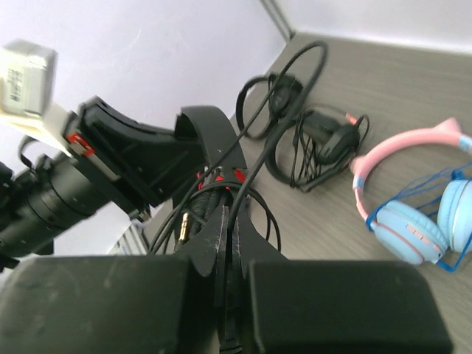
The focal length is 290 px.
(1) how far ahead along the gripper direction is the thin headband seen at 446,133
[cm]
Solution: About 23.9 cm, forward only.
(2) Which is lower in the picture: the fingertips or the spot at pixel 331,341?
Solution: The spot at pixel 331,341 is lower in the picture.
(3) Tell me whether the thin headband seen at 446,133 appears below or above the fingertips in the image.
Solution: In the image, the thin headband seen at 446,133 is above the fingertips.
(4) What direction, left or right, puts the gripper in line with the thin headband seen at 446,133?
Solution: Right.
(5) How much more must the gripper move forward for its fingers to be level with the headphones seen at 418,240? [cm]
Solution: About 8.4 cm, forward only.
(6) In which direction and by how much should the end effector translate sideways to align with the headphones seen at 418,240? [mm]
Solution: Close to 224 mm right.
